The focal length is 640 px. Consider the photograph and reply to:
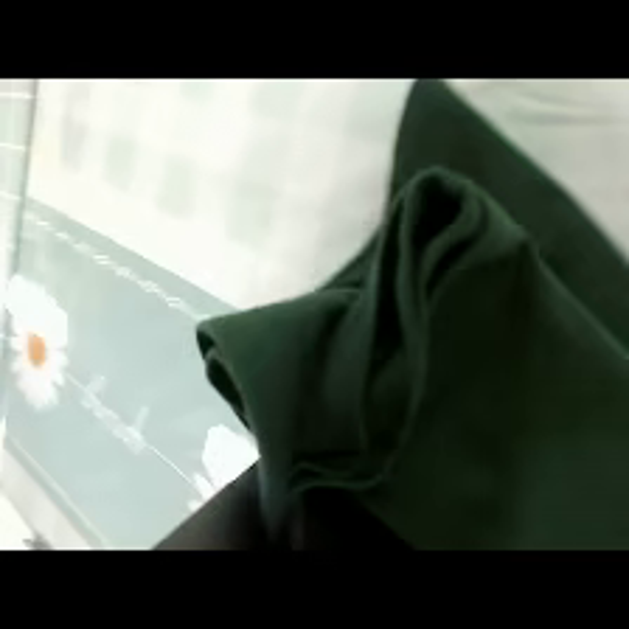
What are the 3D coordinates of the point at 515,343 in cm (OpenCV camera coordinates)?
(9.7, -0.2, 25.8)

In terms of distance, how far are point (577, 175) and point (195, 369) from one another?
0.271 metres

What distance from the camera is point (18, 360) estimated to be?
2.197 feet

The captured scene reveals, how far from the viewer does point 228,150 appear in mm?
407

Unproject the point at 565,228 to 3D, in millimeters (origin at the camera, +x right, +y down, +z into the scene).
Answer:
(116, -48, 255)

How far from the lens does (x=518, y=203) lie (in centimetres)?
26.7

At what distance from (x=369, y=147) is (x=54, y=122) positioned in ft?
1.155

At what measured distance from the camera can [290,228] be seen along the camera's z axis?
371 millimetres

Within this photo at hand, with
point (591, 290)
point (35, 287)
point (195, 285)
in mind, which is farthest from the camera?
point (35, 287)

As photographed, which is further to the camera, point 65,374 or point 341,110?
point 65,374

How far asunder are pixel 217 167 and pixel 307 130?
8.0cm

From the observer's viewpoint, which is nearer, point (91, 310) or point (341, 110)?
point (341, 110)

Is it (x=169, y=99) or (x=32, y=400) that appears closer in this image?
(x=169, y=99)

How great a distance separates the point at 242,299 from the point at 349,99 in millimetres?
134

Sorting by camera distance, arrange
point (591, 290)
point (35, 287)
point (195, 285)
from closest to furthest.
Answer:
point (591, 290) → point (195, 285) → point (35, 287)

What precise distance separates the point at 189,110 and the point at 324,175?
0.135 metres

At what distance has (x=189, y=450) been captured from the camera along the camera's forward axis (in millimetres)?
459

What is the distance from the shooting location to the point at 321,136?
350 mm

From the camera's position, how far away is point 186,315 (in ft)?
1.471

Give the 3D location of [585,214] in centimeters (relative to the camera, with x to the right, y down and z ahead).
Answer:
(12.1, -5.2, 25.0)

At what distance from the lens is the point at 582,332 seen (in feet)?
0.800

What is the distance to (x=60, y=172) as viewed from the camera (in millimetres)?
566

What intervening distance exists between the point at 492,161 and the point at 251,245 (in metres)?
0.163
